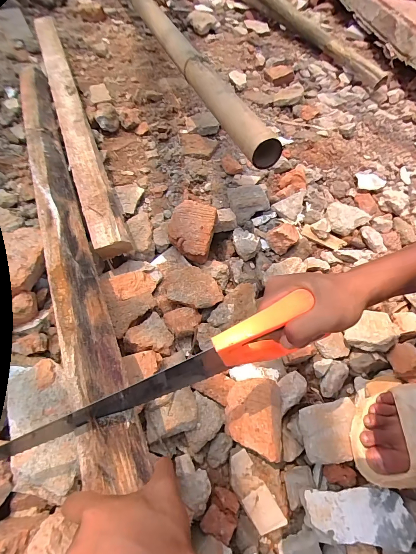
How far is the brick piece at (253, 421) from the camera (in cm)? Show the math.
Edges: (270, 379), (270, 462)
True size ≈ 11.9 cm
Size in pixels = 462 − 379 = 83 px
Focal length ≈ 300 px
Distance = focal length × true size / size in pixels = 300 × 11.9 / 83 = 43.0 cm
